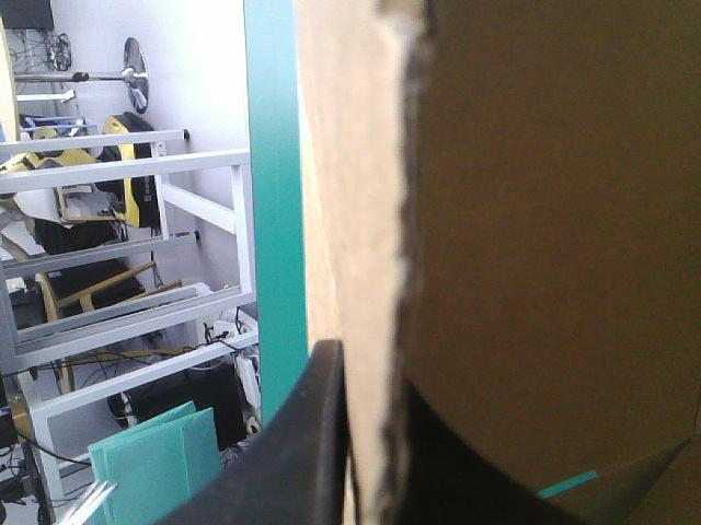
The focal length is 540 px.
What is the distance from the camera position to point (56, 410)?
2176 mm

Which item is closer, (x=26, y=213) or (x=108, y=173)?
(x=108, y=173)

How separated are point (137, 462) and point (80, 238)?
11.370 feet

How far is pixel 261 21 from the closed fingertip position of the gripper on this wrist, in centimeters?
47.4

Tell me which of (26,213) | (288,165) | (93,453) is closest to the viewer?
(288,165)

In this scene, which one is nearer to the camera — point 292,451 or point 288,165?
point 292,451

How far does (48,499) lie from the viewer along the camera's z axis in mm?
2309

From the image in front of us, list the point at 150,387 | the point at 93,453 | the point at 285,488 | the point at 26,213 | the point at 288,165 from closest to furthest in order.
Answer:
1. the point at 285,488
2. the point at 288,165
3. the point at 93,453
4. the point at 150,387
5. the point at 26,213

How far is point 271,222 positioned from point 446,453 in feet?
1.721

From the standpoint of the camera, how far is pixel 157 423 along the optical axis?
1943 mm

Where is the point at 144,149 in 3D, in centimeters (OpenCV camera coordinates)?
(-136.8, -58.6, 369.0)

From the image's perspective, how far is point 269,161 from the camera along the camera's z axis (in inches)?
22.16

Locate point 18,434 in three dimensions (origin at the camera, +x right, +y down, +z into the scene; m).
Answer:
(-1.292, 0.788, 2.158)

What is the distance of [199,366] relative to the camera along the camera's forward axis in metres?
2.762

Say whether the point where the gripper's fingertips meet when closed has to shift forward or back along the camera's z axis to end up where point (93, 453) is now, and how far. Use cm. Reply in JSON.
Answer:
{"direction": "forward", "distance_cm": 174.7}

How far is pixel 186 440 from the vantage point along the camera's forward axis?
1940 mm

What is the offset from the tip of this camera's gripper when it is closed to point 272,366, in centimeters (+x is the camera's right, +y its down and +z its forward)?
(-9.1, 12.8, 53.7)

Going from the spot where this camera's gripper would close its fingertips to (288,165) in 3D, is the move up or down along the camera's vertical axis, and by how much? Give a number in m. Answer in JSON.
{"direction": "up", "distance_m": 0.100}

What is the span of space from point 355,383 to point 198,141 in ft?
11.480

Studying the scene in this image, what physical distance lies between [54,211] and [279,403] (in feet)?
15.916

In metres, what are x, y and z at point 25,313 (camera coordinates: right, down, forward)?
(-2.415, 0.589, 4.130)

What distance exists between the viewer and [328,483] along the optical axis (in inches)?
2.63

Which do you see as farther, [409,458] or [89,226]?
[89,226]

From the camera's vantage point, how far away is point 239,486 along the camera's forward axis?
6.6 cm

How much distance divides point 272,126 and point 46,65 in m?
6.004

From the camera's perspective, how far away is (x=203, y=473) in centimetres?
198.8
